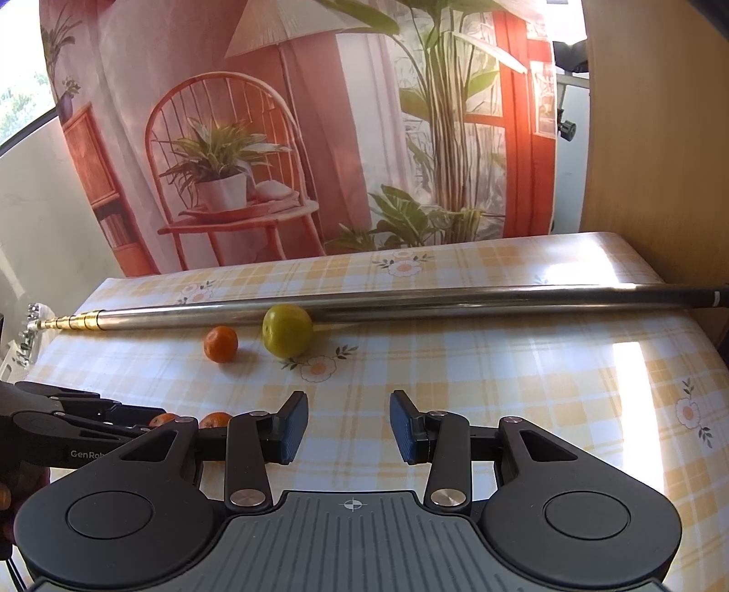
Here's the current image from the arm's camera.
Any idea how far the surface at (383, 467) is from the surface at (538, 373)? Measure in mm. 140 mm
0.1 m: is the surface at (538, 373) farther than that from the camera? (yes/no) Yes
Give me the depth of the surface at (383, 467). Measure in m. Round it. 0.21 m
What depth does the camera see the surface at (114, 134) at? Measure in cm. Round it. 62 cm
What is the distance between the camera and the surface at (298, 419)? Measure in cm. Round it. 12 cm
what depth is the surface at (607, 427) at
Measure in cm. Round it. 18 cm
